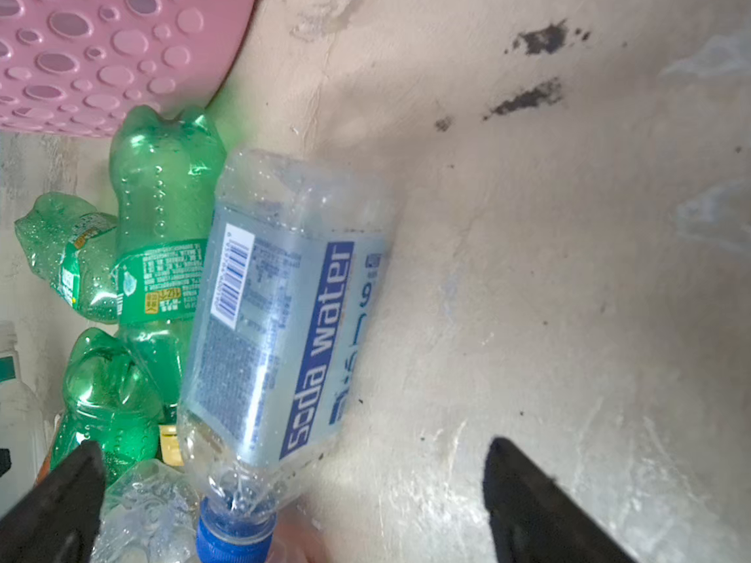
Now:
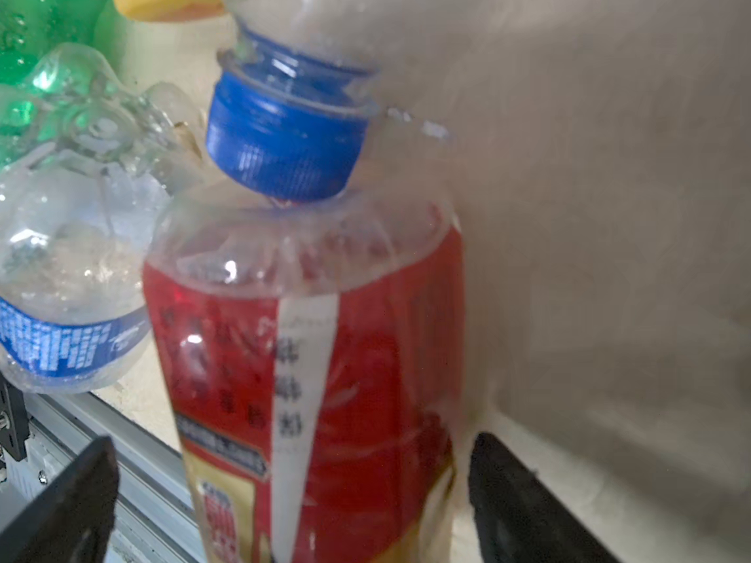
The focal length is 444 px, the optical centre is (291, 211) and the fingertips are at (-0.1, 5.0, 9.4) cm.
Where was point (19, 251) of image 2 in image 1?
out of view
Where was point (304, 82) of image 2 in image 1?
[236, 529]
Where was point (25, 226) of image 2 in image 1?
out of view
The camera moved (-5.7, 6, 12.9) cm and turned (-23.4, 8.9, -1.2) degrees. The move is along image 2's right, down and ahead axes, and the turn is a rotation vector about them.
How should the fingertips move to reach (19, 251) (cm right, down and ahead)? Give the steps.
In image 1: out of view, so can't triangulate
Depth by eye ≈ 9.9 cm
Right of the camera = (x - centre x) × depth / focal length = (19 - 291) × 9.9 / 444 = -6.1 cm
Down from the camera = (y - centre y) × depth / focal length = (251 - 211) × 9.9 / 444 = 0.9 cm
Offset = (right, down, depth) - fingertips = (-6.1, 0.9, 9.9) - (-0.1, 5.0, 9.4) = (-6.0, -4.1, 0.5) cm
Between the fingers? no
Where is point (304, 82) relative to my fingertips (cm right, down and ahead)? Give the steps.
In image 1: (236, 529)
Lens distortion: small, but non-square pixels can throw off triangulation
Depth by eye ≈ 7.6 cm
Right of the camera = (x - centre x) × depth / focal length = (304 - 291) × 7.6 / 444 = 0.2 cm
Down from the camera = (y - centre y) × depth / focal length = (82 - 211) × 7.6 / 444 = -2.2 cm
Offset = (right, down, depth) - fingertips = (0.2, -2.2, 7.6) - (-0.1, 5.0, 9.4) = (0.3, -7.2, -1.8) cm
Between the fingers? no
